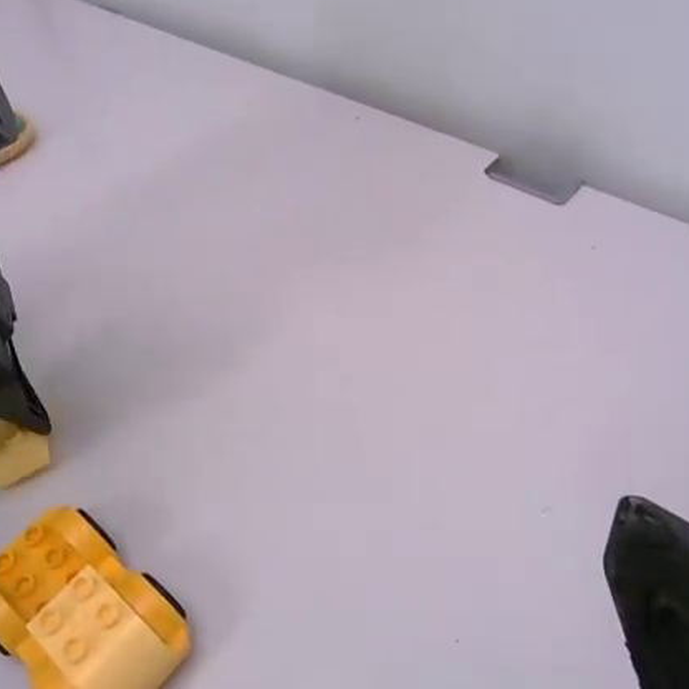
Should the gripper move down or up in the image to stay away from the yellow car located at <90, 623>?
up
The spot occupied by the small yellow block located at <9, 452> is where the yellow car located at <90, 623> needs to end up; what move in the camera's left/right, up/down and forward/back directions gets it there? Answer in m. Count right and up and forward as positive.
(-0.064, 0.049, 0.075)
